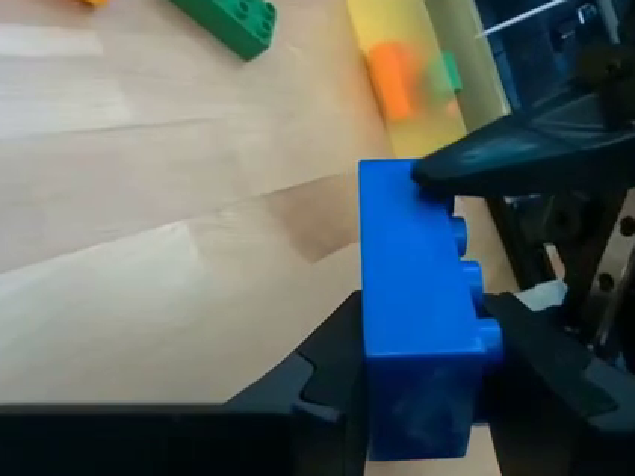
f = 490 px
* **farther-by the surface at (100,9) vs the surface at (534,192):** 12.8 centimeters
* **camera range to the surface at (625,76):** 12.5 centimeters
* **straight-line distance the surface at (100,9) to the surface at (251,135):** 9.4 centimeters
* **spatial distance the surface at (625,76) to the surface at (534,192):** 5.1 centimeters
